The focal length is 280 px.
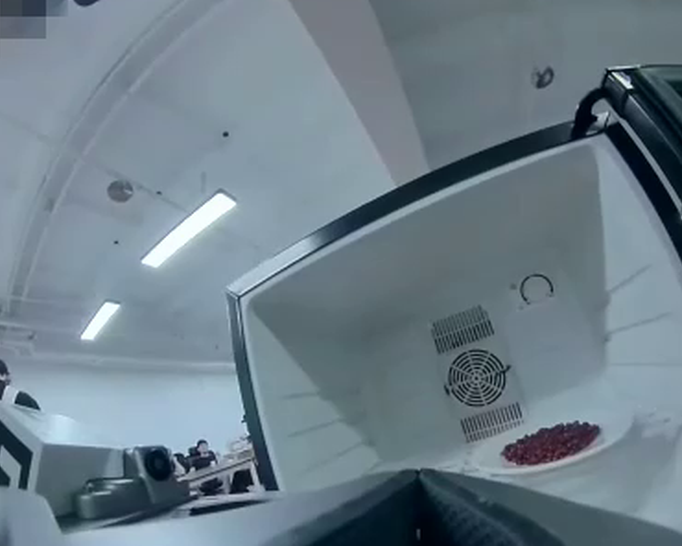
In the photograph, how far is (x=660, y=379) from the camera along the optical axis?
122 millimetres

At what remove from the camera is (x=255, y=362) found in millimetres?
274

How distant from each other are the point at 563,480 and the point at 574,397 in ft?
0.388

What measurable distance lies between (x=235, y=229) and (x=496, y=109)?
3.116m

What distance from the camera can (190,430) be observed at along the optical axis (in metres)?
4.809

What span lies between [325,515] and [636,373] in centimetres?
30.9

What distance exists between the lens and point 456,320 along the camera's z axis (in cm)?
36.5

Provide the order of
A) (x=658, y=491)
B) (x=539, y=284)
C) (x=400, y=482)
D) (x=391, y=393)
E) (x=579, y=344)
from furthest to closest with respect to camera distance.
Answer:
(x=391, y=393)
(x=539, y=284)
(x=579, y=344)
(x=658, y=491)
(x=400, y=482)

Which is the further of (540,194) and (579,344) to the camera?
(579,344)

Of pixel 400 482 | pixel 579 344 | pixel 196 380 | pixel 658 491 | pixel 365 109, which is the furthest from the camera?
pixel 196 380

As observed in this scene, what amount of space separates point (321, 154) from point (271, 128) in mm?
543

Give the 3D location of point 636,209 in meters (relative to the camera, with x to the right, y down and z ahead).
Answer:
(0.202, -0.061, 0.131)

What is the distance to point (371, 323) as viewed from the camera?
403 mm

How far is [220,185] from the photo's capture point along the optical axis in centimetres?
295.2

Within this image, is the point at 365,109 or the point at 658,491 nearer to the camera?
the point at 658,491

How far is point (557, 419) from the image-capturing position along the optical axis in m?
0.249

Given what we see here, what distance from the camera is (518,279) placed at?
0.332 meters

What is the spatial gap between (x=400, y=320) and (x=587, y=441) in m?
0.295

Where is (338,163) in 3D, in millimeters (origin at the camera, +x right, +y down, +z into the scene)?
(-56, -1142, 2978)

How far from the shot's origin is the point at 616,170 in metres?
0.144

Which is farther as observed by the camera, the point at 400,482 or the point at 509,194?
the point at 509,194

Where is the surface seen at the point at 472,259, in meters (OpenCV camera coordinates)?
(0.150, -0.021, 0.302)

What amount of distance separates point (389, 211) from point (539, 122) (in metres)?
3.391
